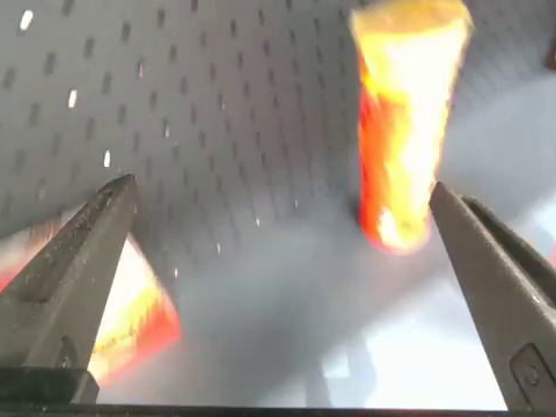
Prompt: How far from the camera would you say the surface at x=460, y=122 is?
[A] 119cm [B] 80cm [C] 36cm [D] 53cm
Response: D

Prompt: Could you estimate how far the surface at x=328, y=90 is from the camera?
[A] 36cm [B] 21cm
Response: A

Prompt: What's the distance from my viewpoint to the surface at x=418, y=159?
[A] 31cm [B] 48cm [C] 20cm
Response: A

Prompt: distance the surface at x=60, y=143 and the surface at x=412, y=114
[A] 25cm [B] 18cm [C] 13cm
Response: A

Prompt: When you look at this photo, can you tell me which of the two, the surface at x=60, y=143 or the surface at x=458, y=143, is positioned farther away from the camera that took it?
[A] the surface at x=60, y=143 [B] the surface at x=458, y=143
Response: B

